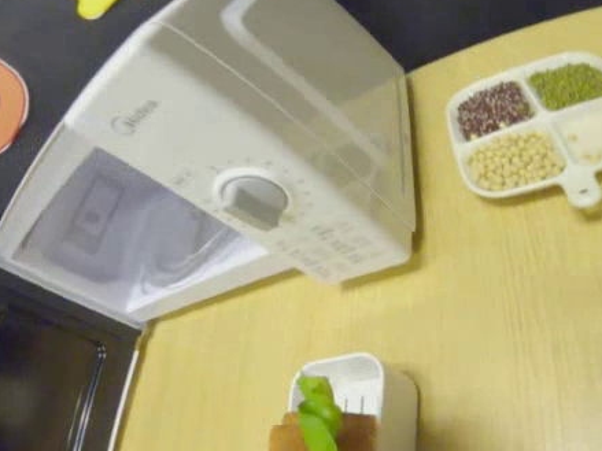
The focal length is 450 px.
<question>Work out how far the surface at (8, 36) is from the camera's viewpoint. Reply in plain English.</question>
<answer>The surface at (8, 36) is at a depth of 58.3 centimetres.</answer>
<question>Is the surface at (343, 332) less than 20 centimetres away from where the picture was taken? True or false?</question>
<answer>false</answer>
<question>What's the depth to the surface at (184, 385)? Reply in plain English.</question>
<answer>The z-distance from the camera to the surface at (184, 385) is 43.2 centimetres.</answer>
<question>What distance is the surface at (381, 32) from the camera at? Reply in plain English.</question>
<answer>From the lens, the surface at (381, 32) is about 55.2 centimetres away.</answer>
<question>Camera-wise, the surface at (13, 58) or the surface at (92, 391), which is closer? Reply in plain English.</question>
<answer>Comparing the surface at (13, 58) with the surface at (92, 391), the nearer to the camera is the surface at (92, 391).</answer>
